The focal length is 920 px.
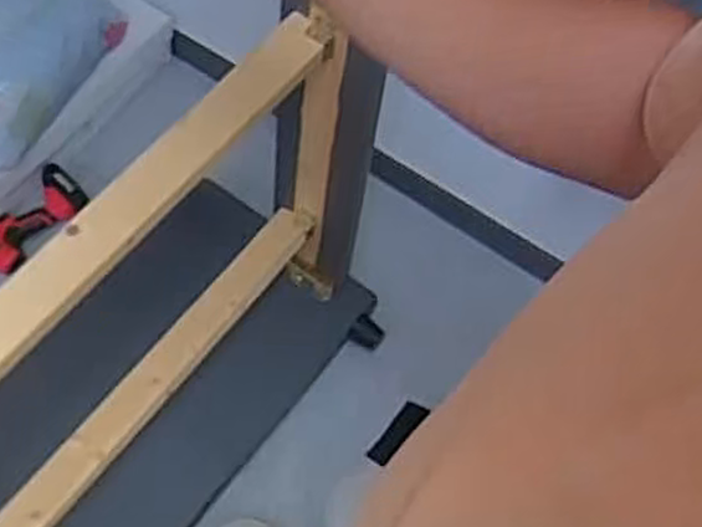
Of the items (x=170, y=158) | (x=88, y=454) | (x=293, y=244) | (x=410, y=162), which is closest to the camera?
(x=170, y=158)

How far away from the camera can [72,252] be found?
2.955 ft

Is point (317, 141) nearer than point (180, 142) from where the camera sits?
No

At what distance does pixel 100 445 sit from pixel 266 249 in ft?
1.198

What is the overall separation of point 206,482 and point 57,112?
663 mm

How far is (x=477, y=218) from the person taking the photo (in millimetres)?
1607

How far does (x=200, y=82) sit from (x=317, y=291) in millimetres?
504

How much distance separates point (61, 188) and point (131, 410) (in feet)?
1.729

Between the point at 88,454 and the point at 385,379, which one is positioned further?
the point at 385,379

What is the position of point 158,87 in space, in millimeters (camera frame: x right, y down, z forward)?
(-350, -320, 1665)

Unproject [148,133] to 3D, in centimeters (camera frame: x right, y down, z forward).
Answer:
(-37.0, -23.7, 167.2)

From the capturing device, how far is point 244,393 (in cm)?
144.7

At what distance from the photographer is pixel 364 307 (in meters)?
1.502

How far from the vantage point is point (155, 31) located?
1.682 metres

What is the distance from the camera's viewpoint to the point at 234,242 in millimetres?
1426

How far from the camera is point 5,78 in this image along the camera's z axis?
144.7 cm

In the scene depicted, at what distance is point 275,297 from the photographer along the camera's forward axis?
1.451m

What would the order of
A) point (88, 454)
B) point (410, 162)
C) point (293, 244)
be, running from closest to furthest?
point (88, 454) → point (293, 244) → point (410, 162)

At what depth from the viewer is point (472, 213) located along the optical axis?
160.5 centimetres

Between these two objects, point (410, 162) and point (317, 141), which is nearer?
point (317, 141)

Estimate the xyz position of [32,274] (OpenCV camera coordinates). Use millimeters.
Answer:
(-310, 10, 885)

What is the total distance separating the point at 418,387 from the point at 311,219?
1.145 feet

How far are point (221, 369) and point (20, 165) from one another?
0.503 metres
